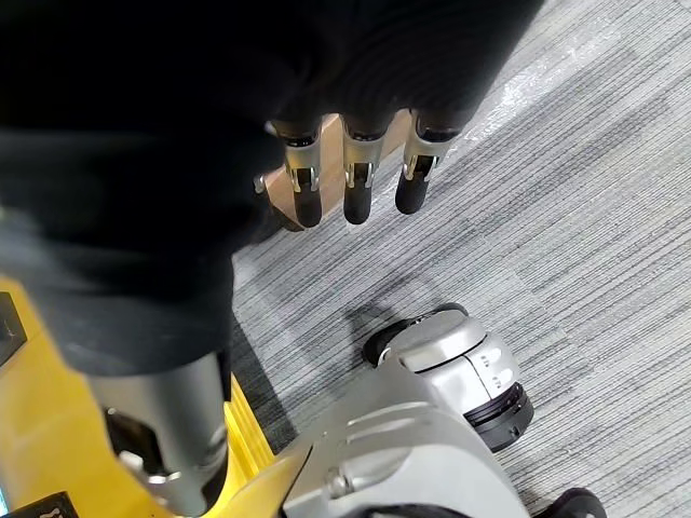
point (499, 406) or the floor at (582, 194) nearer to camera Point (499, 406), by the look of it.
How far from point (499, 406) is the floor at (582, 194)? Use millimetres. They're about 413 millimetres apart.
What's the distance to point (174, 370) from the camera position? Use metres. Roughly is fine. I'd say 0.07 metres.
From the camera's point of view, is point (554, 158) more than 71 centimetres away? no
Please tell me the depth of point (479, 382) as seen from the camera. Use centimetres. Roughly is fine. 26 centimetres from the camera.
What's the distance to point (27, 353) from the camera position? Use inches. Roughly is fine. Its depth is about 18 inches.
